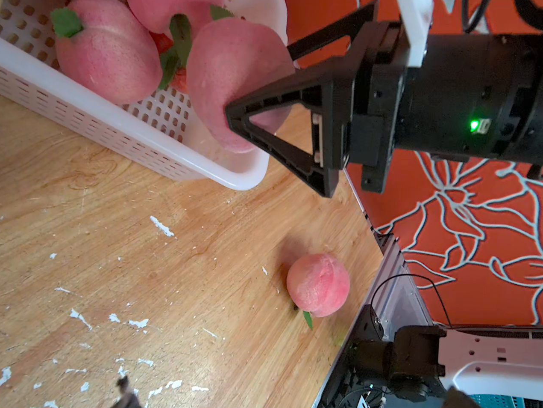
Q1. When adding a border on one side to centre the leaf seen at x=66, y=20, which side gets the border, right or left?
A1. Left.

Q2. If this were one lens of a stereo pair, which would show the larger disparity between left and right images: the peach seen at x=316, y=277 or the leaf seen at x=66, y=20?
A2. The leaf.

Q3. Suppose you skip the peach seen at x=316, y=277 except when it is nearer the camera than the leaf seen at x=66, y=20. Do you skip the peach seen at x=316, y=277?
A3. Yes.

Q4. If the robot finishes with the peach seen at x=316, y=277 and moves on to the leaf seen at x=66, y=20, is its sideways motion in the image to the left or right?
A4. Left.

